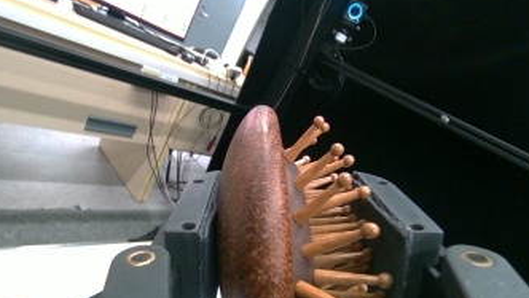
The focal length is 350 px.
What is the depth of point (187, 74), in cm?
147.7
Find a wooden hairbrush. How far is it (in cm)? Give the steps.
Position in the image: (321, 260)
Edges: (219, 239), (376, 236)
Size in pixels = sqrt((376 - 219)**2 + (239 - 236)**2) = 157 px
Physical size ~ 4.1 cm
Depth = focal length * physical size / size in pixels = 350 * 4.1 / 157 = 9.1 cm
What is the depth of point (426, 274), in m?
0.079
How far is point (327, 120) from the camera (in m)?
1.503
